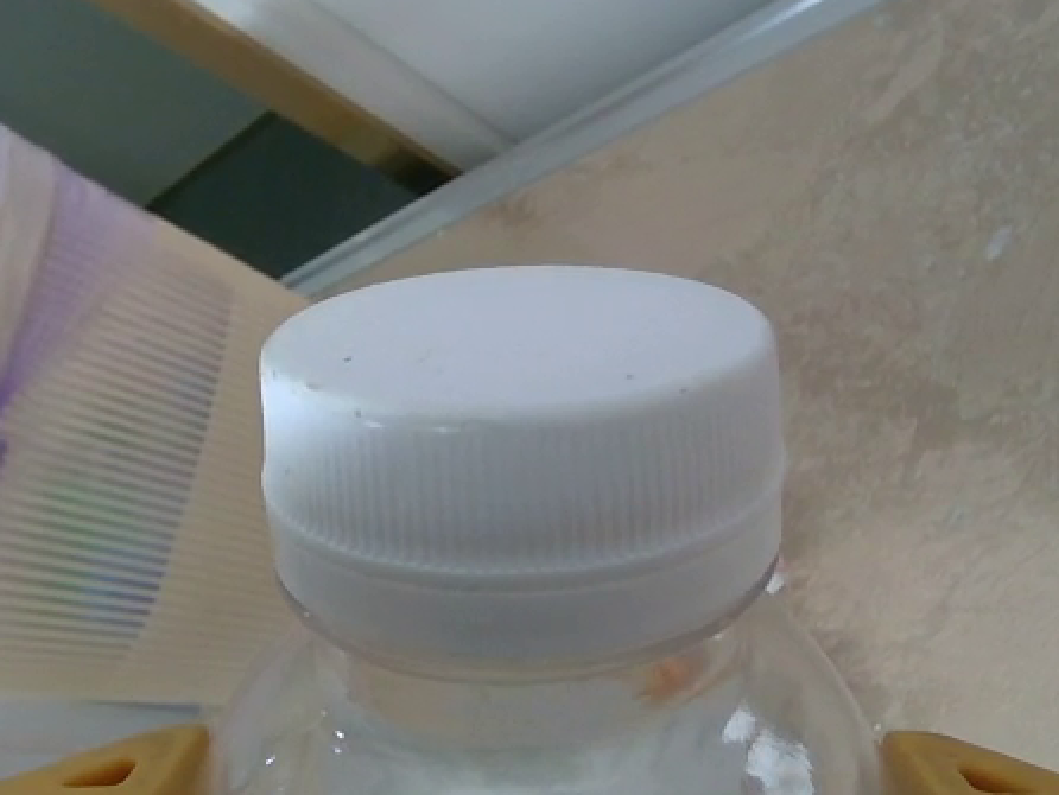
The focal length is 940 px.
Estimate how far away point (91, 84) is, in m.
2.866
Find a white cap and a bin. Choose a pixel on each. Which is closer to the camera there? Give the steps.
White cap: pixel (516, 437), depth ≈ 7.1 cm
Bin: pixel (29, 520), depth ≈ 35.0 cm
Comparison: 7.1 < 35.0
Closer: white cap
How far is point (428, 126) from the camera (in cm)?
75.5
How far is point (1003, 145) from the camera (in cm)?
40.2
